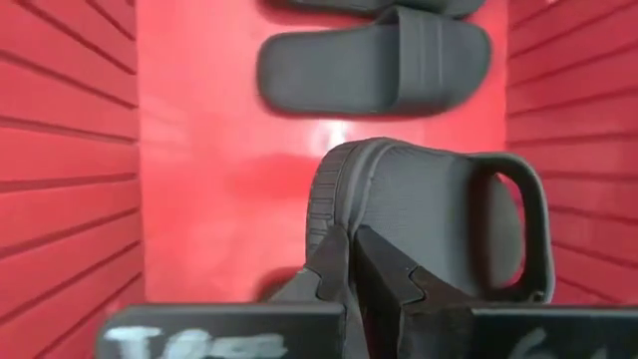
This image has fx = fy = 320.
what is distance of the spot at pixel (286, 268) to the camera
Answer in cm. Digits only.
34
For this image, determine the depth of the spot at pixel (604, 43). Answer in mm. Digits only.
265
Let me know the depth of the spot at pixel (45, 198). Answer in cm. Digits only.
19
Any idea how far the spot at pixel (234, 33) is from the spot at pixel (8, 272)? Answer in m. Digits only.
0.26
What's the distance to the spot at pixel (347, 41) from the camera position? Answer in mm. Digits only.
318
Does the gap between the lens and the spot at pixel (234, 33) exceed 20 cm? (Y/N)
Y
